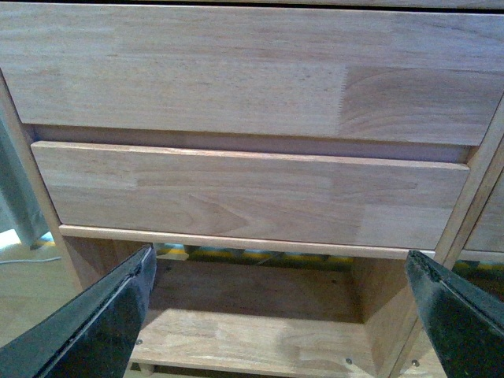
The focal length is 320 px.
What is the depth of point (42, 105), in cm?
36.9
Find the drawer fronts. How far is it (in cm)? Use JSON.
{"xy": [236, 189], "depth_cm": 40.9}
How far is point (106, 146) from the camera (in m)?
0.397
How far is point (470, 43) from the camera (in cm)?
29.8
